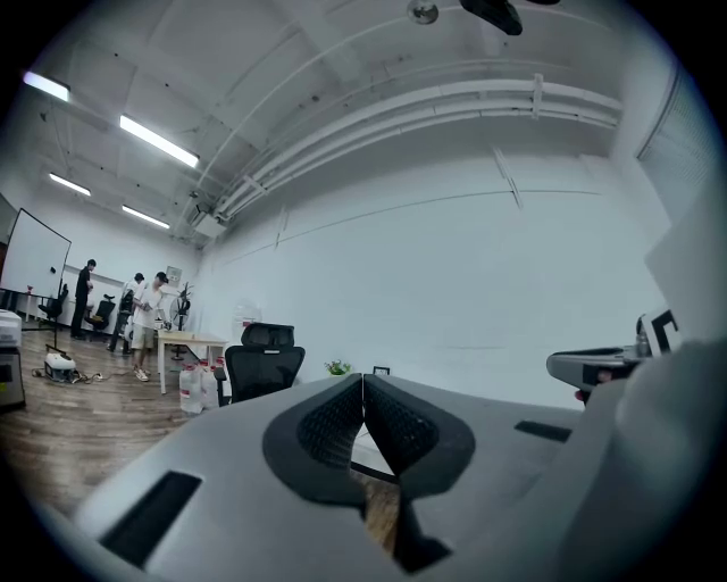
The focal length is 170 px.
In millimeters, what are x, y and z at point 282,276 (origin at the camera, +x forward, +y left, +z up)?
(1934, 947, 160)

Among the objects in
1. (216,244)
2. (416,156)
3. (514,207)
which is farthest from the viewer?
(216,244)

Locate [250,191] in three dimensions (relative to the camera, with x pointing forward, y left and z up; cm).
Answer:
(205.9, 163.5, 145.3)

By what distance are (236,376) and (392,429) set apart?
1.24 m

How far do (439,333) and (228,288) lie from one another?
3.42m

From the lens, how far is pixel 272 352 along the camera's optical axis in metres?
0.97

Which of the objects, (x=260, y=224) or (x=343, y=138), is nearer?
(x=343, y=138)

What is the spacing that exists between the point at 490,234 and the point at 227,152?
3.91 meters

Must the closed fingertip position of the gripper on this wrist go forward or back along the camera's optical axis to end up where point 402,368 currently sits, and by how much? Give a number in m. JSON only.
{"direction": "forward", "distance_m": 0.956}

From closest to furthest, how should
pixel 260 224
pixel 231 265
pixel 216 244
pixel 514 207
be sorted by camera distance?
pixel 514 207
pixel 260 224
pixel 231 265
pixel 216 244

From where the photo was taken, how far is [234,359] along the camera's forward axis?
2.802 feet

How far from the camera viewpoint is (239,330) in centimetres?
174.6

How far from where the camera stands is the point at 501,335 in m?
0.83

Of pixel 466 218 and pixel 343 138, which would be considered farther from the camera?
pixel 343 138

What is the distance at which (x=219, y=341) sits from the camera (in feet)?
7.22

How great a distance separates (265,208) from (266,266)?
1.40m

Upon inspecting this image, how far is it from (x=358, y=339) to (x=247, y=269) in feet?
7.55

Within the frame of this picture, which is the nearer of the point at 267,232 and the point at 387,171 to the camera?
the point at 387,171

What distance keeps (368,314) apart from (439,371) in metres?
0.63

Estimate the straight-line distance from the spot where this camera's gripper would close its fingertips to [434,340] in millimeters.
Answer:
1051

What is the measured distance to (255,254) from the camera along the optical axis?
245.7cm

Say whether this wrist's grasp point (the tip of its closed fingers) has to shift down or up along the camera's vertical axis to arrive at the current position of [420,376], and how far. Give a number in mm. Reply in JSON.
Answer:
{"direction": "down", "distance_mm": 501}

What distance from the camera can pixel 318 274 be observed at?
5.378 ft

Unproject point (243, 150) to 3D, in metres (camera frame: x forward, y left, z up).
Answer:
(2.079, 2.003, 2.372)

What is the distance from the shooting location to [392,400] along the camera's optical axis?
0.08m

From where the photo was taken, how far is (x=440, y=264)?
1.12 meters

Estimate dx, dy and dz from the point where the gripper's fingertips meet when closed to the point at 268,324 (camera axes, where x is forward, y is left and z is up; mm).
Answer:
(854, 577, -156)
